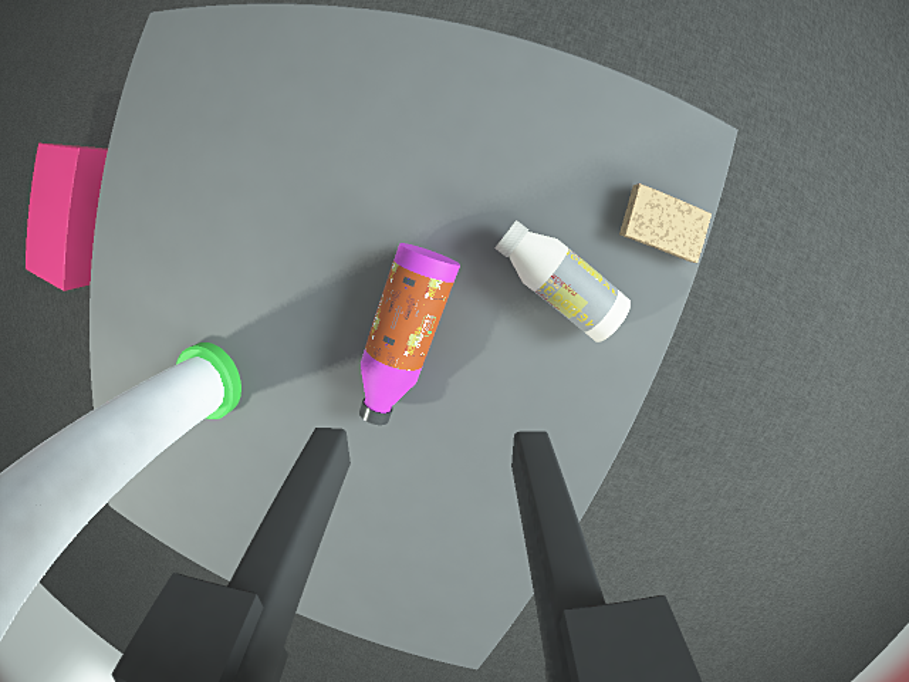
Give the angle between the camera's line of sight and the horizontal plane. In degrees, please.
74°.
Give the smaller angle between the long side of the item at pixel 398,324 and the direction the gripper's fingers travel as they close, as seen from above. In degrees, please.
70°.
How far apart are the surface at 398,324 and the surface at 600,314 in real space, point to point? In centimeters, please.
16 centimeters.
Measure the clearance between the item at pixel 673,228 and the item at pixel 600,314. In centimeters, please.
4 centimeters.
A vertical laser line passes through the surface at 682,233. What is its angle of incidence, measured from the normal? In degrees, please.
0°.
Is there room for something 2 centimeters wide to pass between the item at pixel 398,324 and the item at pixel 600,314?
Yes.
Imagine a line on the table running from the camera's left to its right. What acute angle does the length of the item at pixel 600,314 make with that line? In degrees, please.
36°.
